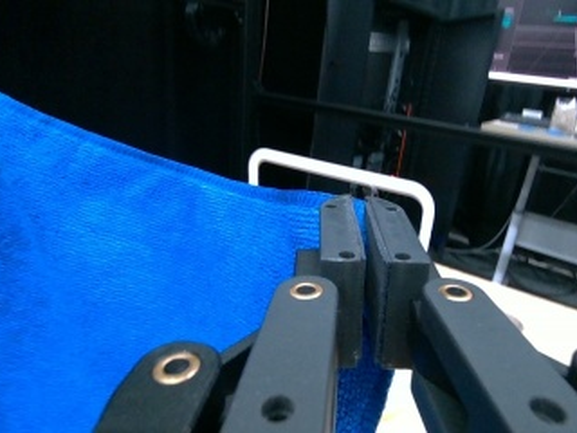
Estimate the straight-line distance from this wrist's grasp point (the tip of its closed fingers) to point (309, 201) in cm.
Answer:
2.4

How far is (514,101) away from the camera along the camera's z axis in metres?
1.745

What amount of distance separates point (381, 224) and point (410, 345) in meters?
0.028

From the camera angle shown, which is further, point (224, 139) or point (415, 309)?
point (224, 139)

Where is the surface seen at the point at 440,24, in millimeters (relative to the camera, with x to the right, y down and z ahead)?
(728, -917, 1799)

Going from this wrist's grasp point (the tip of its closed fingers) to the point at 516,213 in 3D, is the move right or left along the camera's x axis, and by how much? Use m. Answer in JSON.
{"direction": "right", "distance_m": 0.889}

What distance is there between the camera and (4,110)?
20.8cm

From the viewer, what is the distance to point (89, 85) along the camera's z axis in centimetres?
130.7

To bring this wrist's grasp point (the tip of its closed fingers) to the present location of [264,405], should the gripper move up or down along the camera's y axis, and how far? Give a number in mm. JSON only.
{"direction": "down", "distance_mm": 17}

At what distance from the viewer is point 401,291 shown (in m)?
0.077

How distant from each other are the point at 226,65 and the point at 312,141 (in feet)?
1.479

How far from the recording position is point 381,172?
2106 millimetres

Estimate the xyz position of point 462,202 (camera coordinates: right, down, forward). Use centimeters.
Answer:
(92.4, -7.2, 199.7)

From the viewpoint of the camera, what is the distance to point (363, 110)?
1237mm

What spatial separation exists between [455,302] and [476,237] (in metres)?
2.145

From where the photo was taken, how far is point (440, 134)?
3.572 feet

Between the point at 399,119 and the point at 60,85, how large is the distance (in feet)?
3.408

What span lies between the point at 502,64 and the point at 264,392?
5.443 feet

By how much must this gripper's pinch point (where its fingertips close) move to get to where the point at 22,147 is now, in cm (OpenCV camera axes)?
(-14.9, -4.1, 9.4)

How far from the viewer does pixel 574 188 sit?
1605 millimetres

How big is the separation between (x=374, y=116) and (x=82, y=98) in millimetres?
929

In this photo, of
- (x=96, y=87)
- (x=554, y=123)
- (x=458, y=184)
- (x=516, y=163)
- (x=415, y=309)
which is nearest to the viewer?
(x=415, y=309)

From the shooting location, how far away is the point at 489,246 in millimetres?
1931

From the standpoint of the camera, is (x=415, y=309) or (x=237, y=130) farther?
(x=237, y=130)

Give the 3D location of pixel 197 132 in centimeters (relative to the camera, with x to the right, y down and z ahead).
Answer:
(-35.4, -33.1, 158.8)

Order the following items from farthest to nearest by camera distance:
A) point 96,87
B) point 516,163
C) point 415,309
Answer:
point 516,163, point 96,87, point 415,309

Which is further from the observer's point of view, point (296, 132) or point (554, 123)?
point (296, 132)
